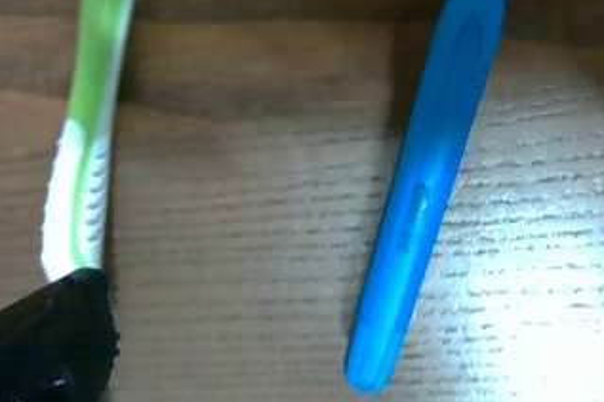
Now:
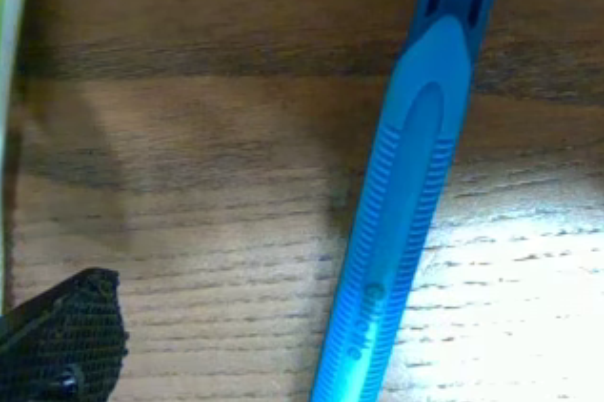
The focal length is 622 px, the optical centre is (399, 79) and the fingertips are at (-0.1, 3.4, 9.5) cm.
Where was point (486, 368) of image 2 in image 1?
[510, 279]
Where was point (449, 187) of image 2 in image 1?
[482, 117]
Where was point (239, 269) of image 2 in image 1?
[303, 188]
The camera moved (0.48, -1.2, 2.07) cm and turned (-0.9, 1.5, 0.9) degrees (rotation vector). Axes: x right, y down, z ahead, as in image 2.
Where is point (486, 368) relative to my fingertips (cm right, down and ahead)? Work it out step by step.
Match in image 1: (510, 279)
Lens distortion: small
With the camera's turn undone = (510, 279) rotated by (0.9, -1.5, -0.9) degrees = (496, 266)
Parallax in y = 266 - 368 = -102 px
Pixels from centre = 266 - 79 = 187 px
Depth = (focal length * move down - pixels from centre * move ahead) / parallax = (622 * (-1.2) - 187 * 2.07) / (-102) = (-746.4 - 387.09) / (-102) = -1133.49 / (-102) = 11.1 cm
Right of the camera = (x - centre x) * depth / focal length = (486 - 399) * 11.1 / 622 = 1.6 cm
Down from the camera = (y - centre y) * depth / focal length = (368 - 79) * 11.1 / 622 = 5.2 cm
Offset = (right, down, depth) - fingertips = (1.6, 5.2, 11.1) - (-0.1, 3.4, 9.5) = (1.7, 1.8, 1.6) cm
If I closed now, would that point be between the fingertips? no
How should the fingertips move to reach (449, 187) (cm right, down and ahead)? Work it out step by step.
Match in image 1: (482, 117)
Lens distortion: small
With the camera's turn undone = (482, 117) rotated by (0.9, -1.5, -0.9) degrees = (466, 106)
Parallax in y = 106 - 187 = -81 px
Pixels from centre = 106 - 79 = 27 px
Depth = (focal length * move down - pixels from centre * move ahead) / parallax = (622 * (-1.2) - 27 * 2.07) / (-81) = (-746.4 - 55.89) / (-81) = -802.29 / (-81) = 9.9 cm
Right of the camera = (x - centre x) * depth / focal length = (449 - 399) * 9.9 / 622 = 0.8 cm
Down from the camera = (y - centre y) * depth / focal length = (187 - 79) * 9.9 / 622 = 1.7 cm
Offset = (right, down, depth) - fingertips = (0.8, 1.7, 9.9) - (-0.1, 3.4, 9.5) = (0.9, -1.7, 0.4) cm
If I closed now, would that point be between the fingertips? maybe
